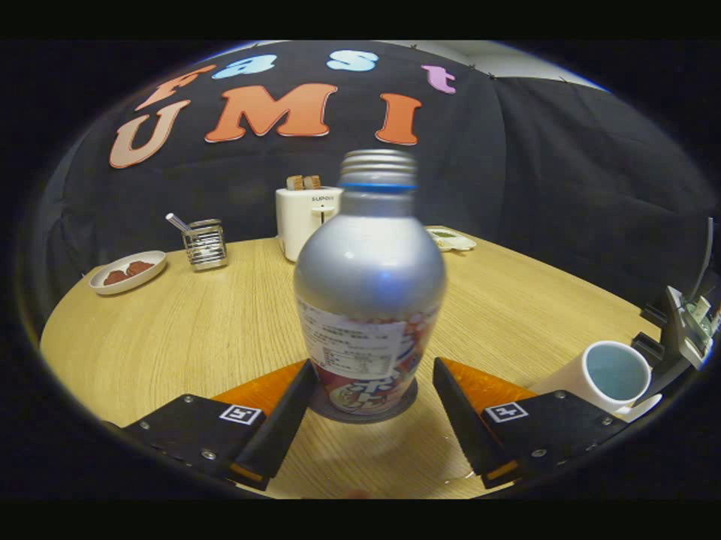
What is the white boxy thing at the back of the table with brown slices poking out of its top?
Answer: It is a toaster with bread in it.
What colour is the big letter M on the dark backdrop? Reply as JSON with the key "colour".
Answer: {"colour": "orange"}
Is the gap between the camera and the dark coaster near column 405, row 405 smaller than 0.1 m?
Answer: No.
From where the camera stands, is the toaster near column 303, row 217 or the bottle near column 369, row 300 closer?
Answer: bottle
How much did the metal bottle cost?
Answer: I can't tell from the photo what the bottle cost.
